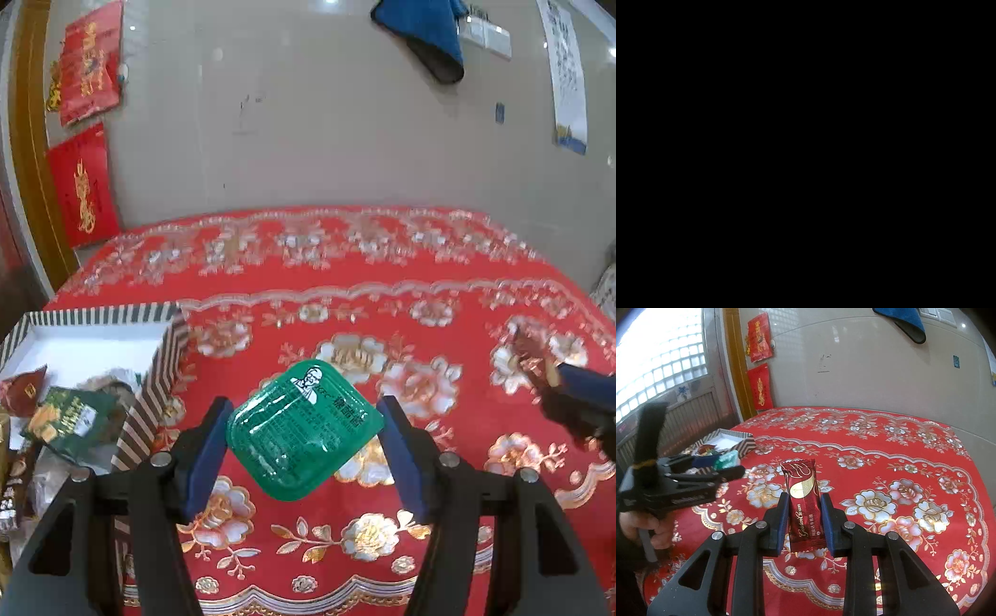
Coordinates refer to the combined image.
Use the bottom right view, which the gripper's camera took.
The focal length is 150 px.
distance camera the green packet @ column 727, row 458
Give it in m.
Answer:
The depth is 0.187 m.
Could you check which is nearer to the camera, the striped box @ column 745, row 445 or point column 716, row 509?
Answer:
The closer one is point column 716, row 509.
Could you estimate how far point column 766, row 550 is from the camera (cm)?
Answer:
Looks like 6.4 cm.
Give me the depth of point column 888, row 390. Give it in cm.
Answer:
Estimated at 42.2 cm.
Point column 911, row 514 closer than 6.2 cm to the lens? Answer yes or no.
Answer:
No
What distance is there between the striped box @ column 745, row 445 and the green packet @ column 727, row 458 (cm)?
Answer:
Best guess: 14.6 cm.
